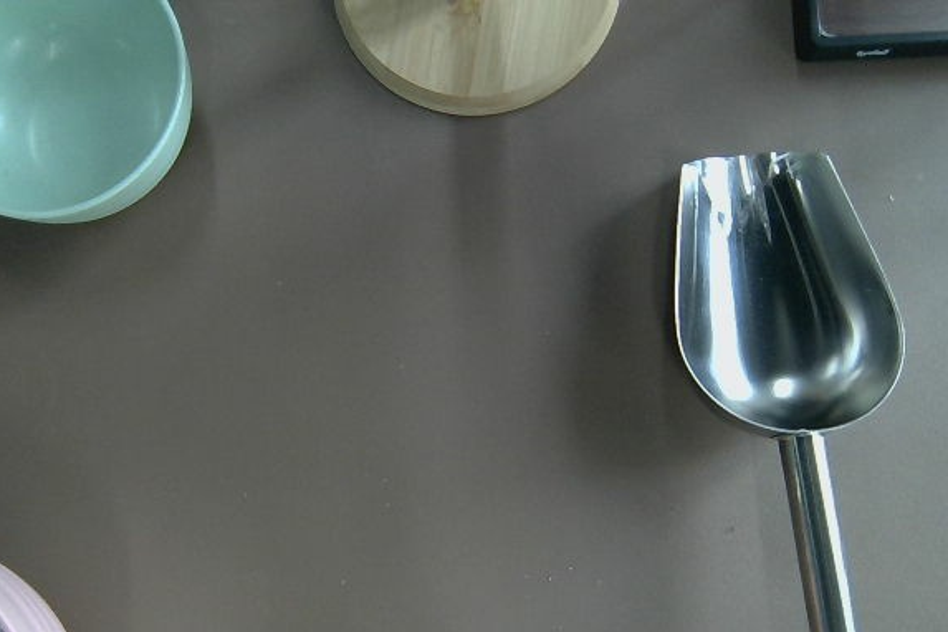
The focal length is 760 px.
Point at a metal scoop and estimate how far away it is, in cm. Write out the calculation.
Position in the image: (791, 339)
Endpoints: (744, 423), (904, 351)
Apparent size = √((904 - 744)² + (423 - 351)²) = 175 px
Physical size ≈ 7.5 cm
Distance = focal length · physical size / apparent size = 760 · 7.5 / 175 = 32.6 cm
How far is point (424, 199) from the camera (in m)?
0.396
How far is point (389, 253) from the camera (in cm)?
39.5
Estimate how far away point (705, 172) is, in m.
0.373
